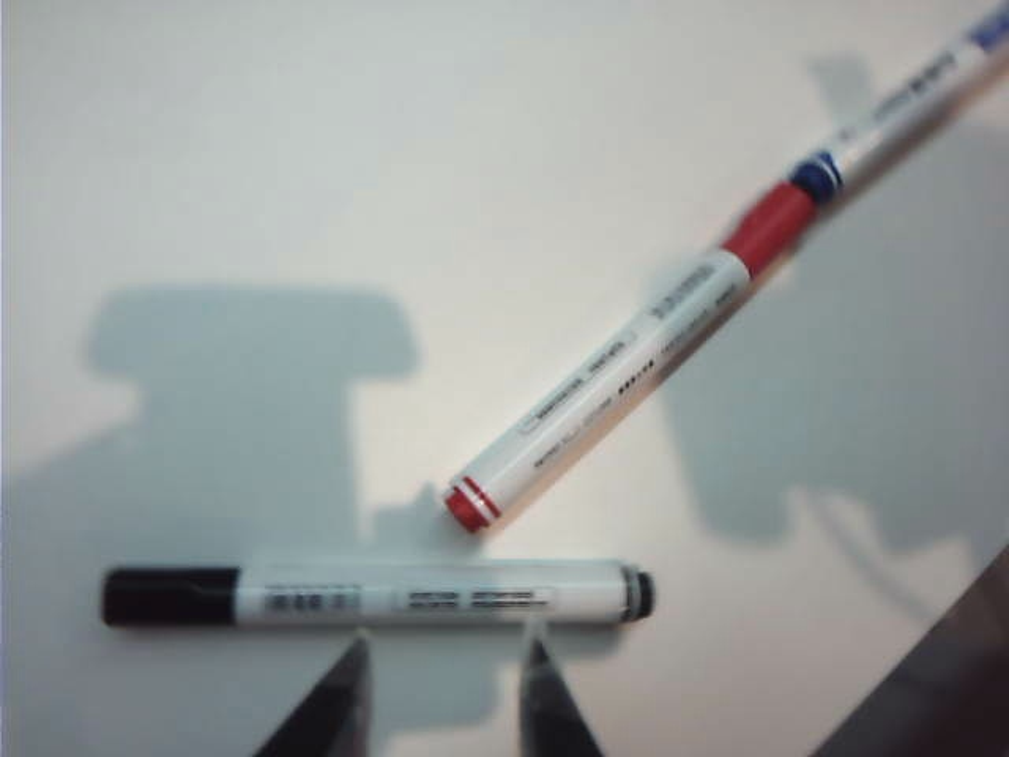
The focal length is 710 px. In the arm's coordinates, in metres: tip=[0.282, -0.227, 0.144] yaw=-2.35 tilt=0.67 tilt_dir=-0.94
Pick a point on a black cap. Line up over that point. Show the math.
Black cap: pixel (142, 595)
Where the gripper would land: (434, 576)
Offset right in the image ≈ -0.071 m
Offset up in the image ≈ -0.006 m
Image right, in the arm's axes = (cos(yaw), sin(yaw)) = (cos(-2.35), sin(-2.35)) = (-0.703, -0.711)
Image up, in the arm's axes = (-sin(yaw), cos(yaw)) = (0.711, -0.703)
Move = offset right × image right + offset up × image up = -0.071 × (-0.703, -0.711) + (-0.006) × (0.711, -0.703) = (0.046, 0.055) m
New position = tip + move = (0.282, -0.227) + (0.046, 0.055) = (0.328, -0.172) m
Length of the move = √(0.046² + 0.055²) = 0.072 m
Lined up before moving (within 0.02 m)? 0.072 ≥ 0.02, so no
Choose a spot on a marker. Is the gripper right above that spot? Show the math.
Marker: pixel (713, 284)
Where the gripper would land: (434, 576)
Offset right in the image ≈ 0.080 m
Offset up in the image ≈ 0.086 m
Image right, in the arm's axes = (cos(yaw), sin(yaw)) = (cos(-2.35), sin(-2.35)) = (-0.703, -0.711)
Image up, in the arm's axes = (-sin(yaw), cos(yaw)) = (0.711, -0.703)
Move = offset right × image right + offset up × image up = 0.080 × (-0.703, -0.711) + 0.086 × (0.711, -0.703) = (0.005, -0.117) m
New position = tip + move = (0.282, -0.227) + (0.005, -0.117) = (0.287, -0.344) m
Length of the move = √(0.005² + (-0.117)²) = 0.117 m
Lined up (within 0.02 m)? 0.117 ≥ 0.02, so no
